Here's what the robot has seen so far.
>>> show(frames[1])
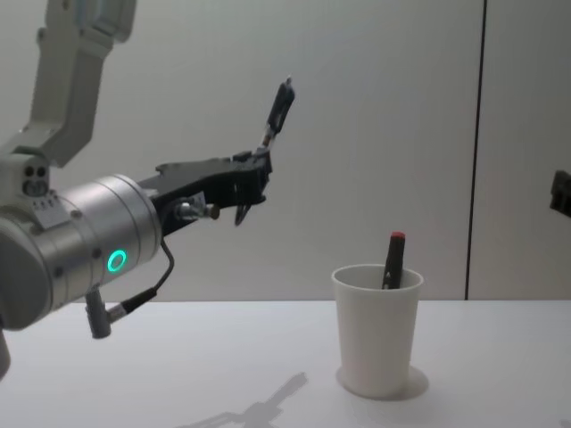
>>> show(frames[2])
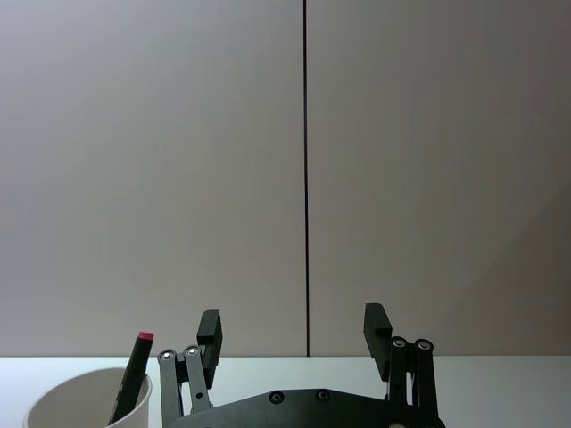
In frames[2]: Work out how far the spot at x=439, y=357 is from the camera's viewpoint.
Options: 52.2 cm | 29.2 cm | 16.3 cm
52.2 cm
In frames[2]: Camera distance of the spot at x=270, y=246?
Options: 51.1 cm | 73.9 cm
51.1 cm
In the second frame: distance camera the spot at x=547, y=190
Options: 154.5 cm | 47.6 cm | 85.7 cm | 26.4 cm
47.6 cm
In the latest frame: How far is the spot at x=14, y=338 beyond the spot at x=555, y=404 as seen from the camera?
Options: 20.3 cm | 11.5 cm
11.5 cm
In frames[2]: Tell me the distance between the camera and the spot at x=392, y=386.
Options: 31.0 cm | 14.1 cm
14.1 cm
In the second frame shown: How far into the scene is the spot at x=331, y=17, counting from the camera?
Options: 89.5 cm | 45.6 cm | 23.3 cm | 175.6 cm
45.6 cm
